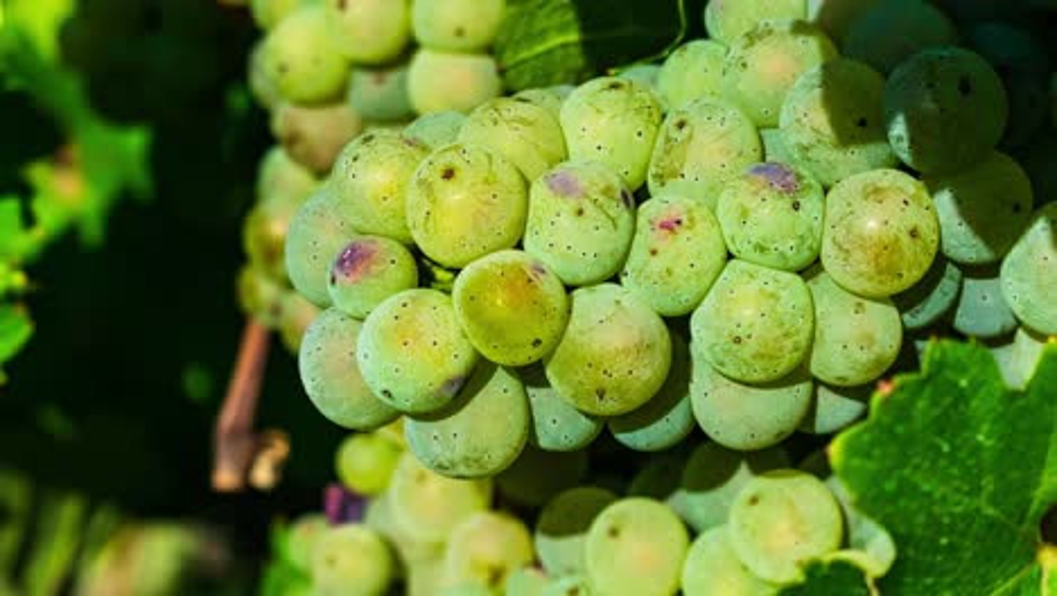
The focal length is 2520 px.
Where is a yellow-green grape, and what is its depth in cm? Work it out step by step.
Location: (610, 353)
Edges: (595, 414), (626, 290)
Apparent span = √((626 - 595)² + (414 - 290)²) = 128 px
True span ≈ 1.3 cm
Depth = focal length · true span / apparent span = 2520 · 1.3 / 128 = 25.6 cm
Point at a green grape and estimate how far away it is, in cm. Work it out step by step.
Location: (315, 244)
Edges: (308, 299), (326, 186)
Apparent span = √((326 - 308)² + (299 - 186)²) = 114 px
True span ≈ 1.3 cm
Depth = focal length · true span / apparent span = 2520 · 1.3 / 114 = 28.7 cm
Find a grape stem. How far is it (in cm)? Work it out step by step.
Location: (240, 412)
Edges: (224, 491), (256, 321)
Apparent span = √((256 - 224)² + (491 - 321)²) = 173 px
True span ≈ 2.4 cm
Depth = focal length · true span / apparent span = 2520 · 2.4 / 173 = 35.0 cm
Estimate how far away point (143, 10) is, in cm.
37.2
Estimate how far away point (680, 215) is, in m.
0.26
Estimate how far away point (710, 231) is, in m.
0.26
